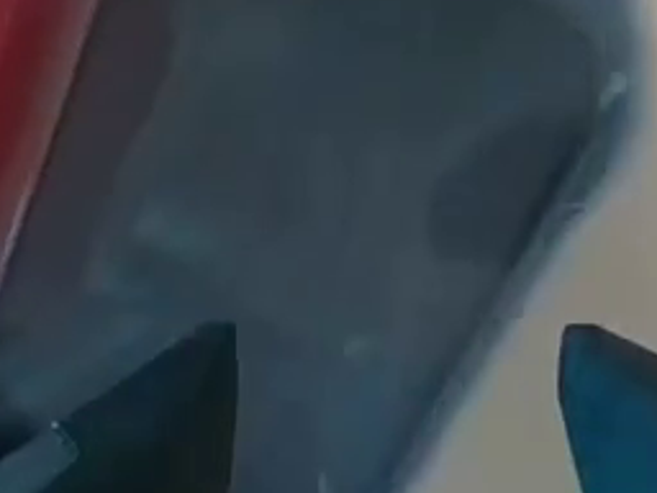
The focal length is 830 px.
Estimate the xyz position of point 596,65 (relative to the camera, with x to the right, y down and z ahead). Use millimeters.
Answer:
(59, -40, 182)

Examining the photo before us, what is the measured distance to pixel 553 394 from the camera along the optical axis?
0.660 feet

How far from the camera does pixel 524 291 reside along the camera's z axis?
0.653ft

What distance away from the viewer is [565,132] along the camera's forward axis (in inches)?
7.24

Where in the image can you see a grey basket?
(265,232)

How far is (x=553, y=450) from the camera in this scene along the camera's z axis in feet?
0.67

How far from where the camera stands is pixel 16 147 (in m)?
0.24

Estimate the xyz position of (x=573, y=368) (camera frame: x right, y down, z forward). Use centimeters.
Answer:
(2.9, 1.5, 10.0)

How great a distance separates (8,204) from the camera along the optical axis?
9.56 inches

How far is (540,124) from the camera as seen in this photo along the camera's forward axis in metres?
0.18

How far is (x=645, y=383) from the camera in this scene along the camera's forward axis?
0.09 metres

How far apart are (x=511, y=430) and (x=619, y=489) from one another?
0.12 metres
